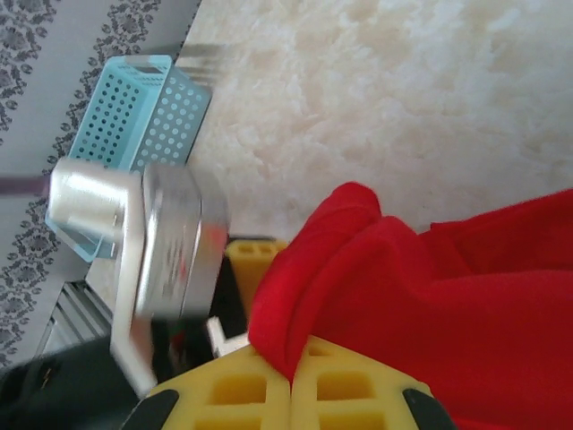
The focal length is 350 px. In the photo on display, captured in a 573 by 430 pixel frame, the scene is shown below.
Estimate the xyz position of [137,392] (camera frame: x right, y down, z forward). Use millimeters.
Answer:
(-56, 65, 131)

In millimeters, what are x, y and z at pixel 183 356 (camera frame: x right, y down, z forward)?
(-42, 55, 141)

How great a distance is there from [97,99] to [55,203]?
22.03 inches

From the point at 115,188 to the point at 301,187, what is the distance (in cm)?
29.3

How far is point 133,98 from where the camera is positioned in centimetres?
62.6

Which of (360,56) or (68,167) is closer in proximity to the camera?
(68,167)

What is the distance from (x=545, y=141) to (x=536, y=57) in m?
0.074

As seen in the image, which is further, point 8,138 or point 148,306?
point 8,138

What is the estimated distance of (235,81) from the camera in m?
0.506

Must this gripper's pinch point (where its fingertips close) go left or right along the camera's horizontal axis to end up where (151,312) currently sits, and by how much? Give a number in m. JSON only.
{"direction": "left", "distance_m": 0.044}

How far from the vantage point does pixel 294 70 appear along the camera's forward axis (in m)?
0.441

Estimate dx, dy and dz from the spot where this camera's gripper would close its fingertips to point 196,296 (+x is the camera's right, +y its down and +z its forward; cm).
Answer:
(-3.2, -0.9, 2.7)

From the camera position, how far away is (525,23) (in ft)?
0.966

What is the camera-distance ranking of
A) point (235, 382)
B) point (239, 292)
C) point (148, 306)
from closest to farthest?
point (235, 382) → point (148, 306) → point (239, 292)

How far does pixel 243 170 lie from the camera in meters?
0.452

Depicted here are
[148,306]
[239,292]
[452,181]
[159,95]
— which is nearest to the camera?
[148,306]

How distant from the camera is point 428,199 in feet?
1.011

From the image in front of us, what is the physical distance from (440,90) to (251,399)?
1.093 feet

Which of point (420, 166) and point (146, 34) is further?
point (146, 34)

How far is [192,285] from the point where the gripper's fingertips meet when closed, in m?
0.042

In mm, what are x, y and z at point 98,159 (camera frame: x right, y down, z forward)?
(-328, -103, 611)

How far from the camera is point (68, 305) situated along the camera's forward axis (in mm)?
637

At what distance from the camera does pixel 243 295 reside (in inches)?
7.62

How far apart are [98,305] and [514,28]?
67.6 cm

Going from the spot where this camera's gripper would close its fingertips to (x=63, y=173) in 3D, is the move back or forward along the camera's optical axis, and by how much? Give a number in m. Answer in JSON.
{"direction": "forward", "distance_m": 0.021}

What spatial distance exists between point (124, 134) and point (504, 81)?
58.4cm

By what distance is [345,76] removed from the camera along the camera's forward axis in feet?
1.289
